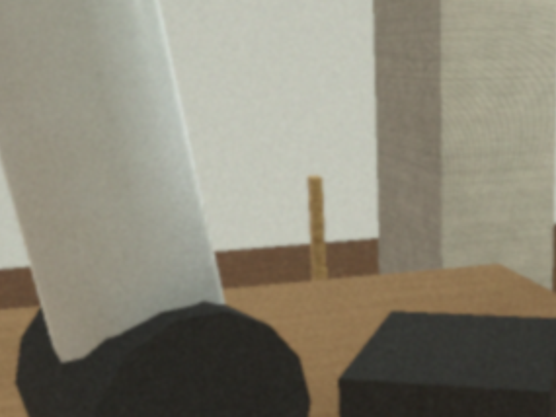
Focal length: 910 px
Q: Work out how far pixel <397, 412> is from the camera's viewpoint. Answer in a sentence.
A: Pixel <397, 412> appears at a camera distance of 61.2 cm.
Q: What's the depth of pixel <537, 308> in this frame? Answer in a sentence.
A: Pixel <537, 308> appears at a camera distance of 100.7 cm.
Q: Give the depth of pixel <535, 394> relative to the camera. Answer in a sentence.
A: Pixel <535, 394> is at a depth of 57.7 cm.
